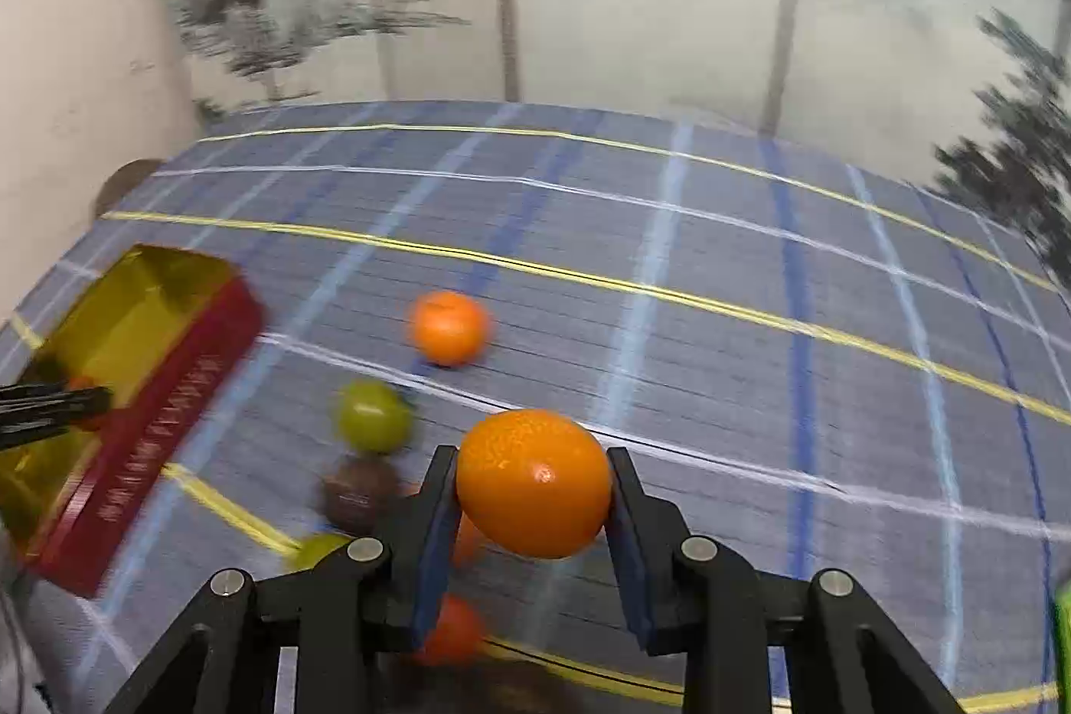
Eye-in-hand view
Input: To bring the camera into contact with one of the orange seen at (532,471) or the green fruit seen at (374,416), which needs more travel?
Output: the green fruit
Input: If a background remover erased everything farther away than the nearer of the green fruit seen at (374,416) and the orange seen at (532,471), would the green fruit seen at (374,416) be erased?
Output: yes
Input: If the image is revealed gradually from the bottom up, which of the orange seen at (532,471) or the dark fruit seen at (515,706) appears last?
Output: the orange
